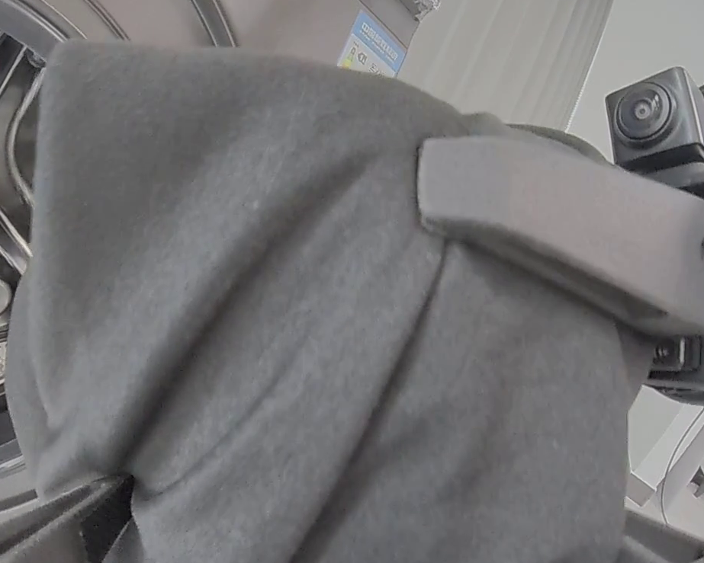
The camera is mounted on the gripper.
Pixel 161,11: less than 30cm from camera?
yes
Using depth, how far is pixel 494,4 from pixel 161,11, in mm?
1293
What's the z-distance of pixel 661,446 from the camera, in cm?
138.4
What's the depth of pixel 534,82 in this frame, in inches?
61.0
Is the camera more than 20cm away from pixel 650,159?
no
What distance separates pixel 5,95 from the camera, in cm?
30.0
